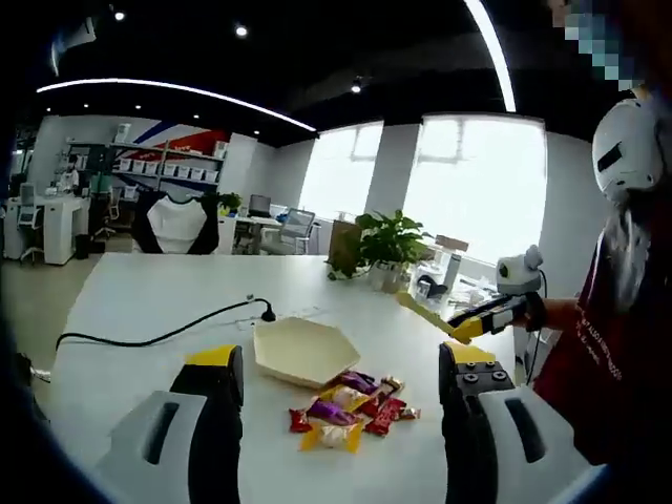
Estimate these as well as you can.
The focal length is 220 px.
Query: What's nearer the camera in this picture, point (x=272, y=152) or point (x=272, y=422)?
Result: It looks like point (x=272, y=422) is nearer.
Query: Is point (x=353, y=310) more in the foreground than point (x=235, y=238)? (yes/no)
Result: yes
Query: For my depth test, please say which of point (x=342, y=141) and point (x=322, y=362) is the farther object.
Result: Point (x=342, y=141) is more distant.
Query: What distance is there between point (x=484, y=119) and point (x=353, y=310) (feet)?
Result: Straight line: 9.0 feet.
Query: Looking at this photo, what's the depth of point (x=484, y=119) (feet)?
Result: Estimated at 6.3 feet.
